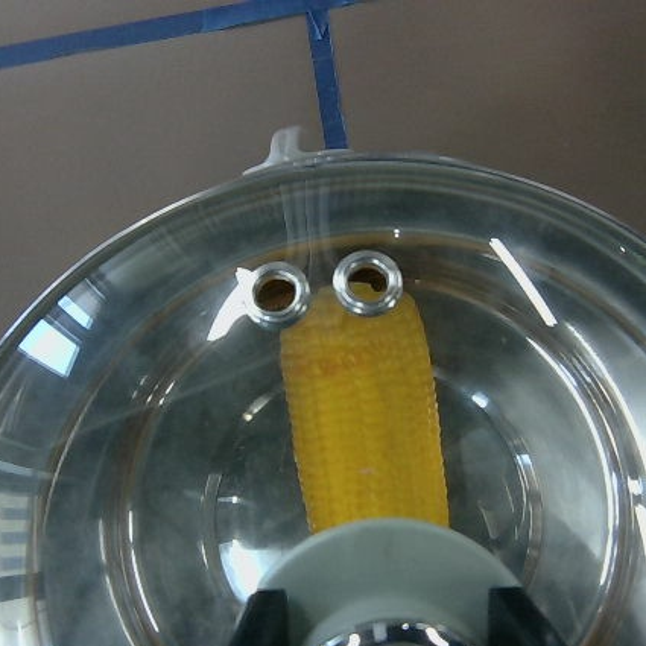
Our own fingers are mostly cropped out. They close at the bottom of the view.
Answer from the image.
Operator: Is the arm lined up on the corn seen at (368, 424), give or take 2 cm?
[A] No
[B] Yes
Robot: [A] No
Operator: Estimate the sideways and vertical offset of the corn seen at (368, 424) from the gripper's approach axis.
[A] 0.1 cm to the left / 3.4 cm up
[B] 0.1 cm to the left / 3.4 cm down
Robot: [A] 0.1 cm to the left / 3.4 cm up
